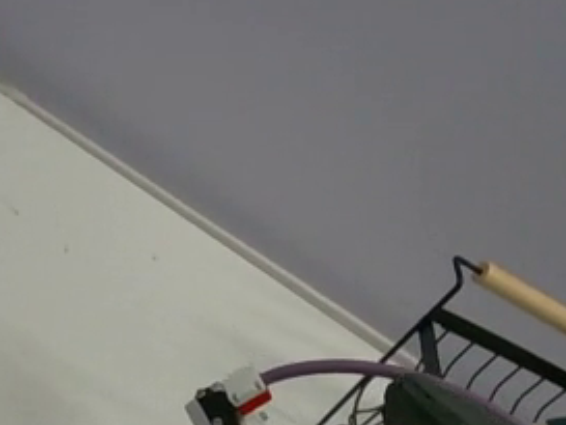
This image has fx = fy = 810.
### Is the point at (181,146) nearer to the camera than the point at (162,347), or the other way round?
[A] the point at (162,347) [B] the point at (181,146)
A

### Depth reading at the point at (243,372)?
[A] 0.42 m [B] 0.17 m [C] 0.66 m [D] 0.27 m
A

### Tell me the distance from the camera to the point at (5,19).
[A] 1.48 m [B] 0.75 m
B

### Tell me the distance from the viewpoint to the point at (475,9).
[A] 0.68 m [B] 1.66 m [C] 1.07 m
A

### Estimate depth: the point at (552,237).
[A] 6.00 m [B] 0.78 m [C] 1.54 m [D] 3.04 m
B

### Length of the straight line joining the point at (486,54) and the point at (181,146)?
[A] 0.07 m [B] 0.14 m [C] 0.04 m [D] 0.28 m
D

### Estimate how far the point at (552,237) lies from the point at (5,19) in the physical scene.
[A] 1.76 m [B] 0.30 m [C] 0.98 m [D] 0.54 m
D

